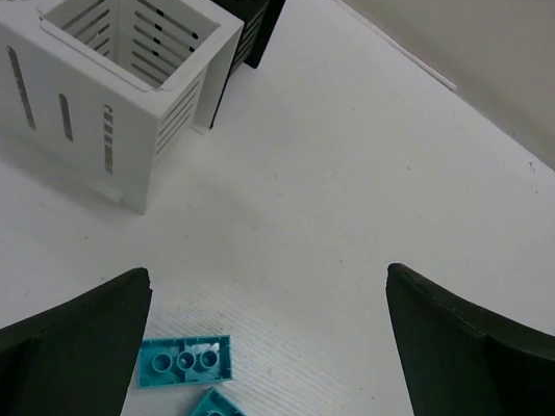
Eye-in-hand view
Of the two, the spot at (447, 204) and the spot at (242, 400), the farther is the spot at (447, 204).
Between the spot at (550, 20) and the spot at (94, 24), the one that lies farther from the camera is the spot at (550, 20).
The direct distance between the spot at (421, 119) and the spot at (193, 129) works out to 0.29 m.
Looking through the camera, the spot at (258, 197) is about 0.38 m away.
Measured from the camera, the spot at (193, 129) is 0.39 m away.
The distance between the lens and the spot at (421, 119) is 0.51 m.
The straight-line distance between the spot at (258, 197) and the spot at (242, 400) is 0.17 m.
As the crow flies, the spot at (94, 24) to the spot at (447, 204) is 0.38 m.
